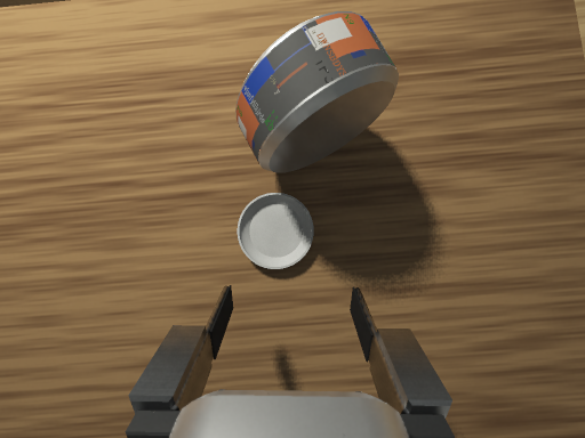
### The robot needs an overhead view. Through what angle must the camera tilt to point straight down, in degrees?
4

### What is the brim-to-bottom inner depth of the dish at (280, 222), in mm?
6

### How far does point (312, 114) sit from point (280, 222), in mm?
88

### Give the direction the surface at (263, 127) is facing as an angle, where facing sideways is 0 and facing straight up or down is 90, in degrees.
39

